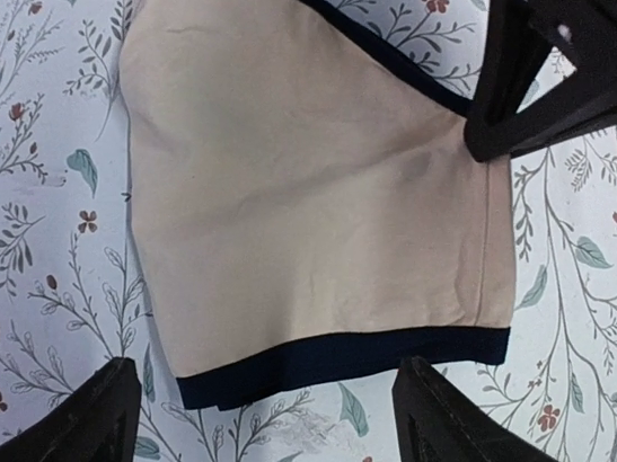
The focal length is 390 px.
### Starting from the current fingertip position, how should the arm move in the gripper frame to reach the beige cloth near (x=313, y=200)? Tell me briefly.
That's 20 millimeters to the right, 10 millimeters up and 85 millimeters forward.

